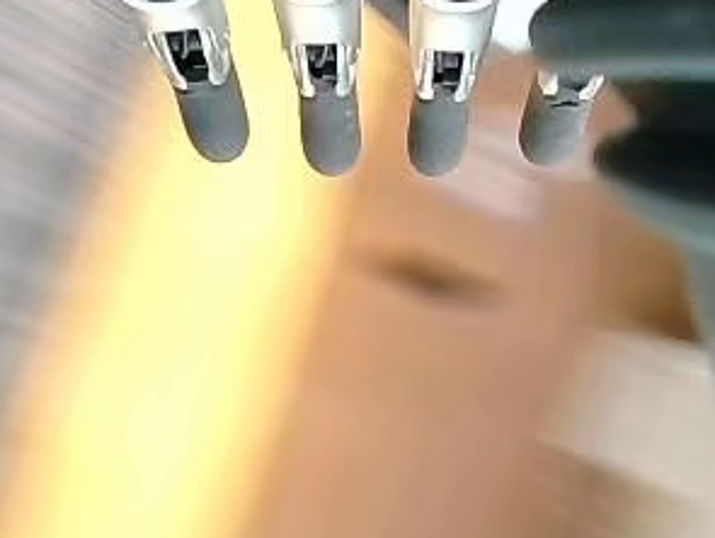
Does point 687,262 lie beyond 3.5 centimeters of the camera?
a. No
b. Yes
b.
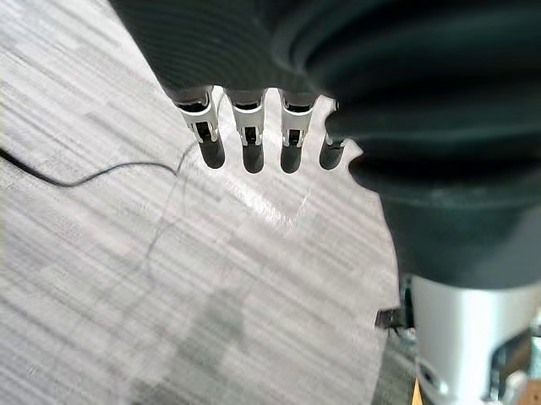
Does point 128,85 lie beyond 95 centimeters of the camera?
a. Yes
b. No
b.
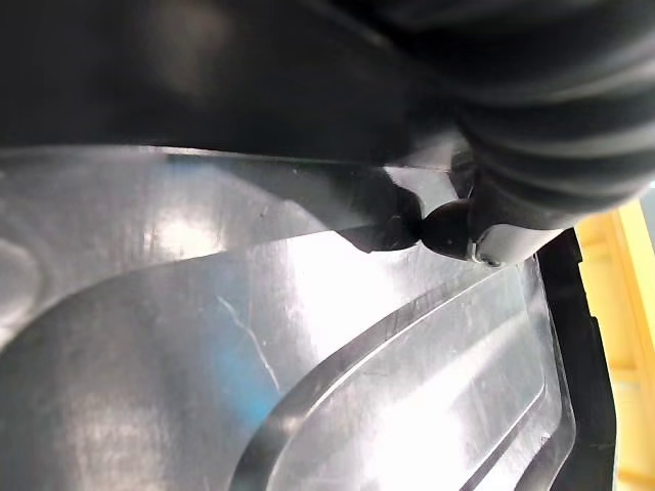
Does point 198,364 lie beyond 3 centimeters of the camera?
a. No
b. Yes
b.
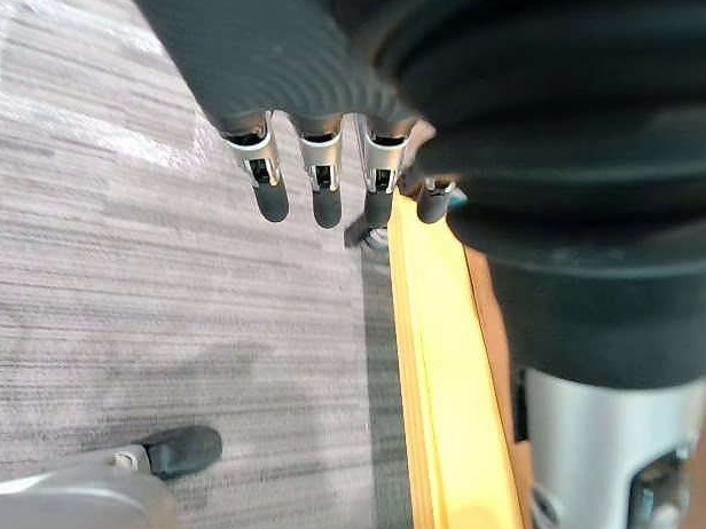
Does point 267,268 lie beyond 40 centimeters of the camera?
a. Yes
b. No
a.
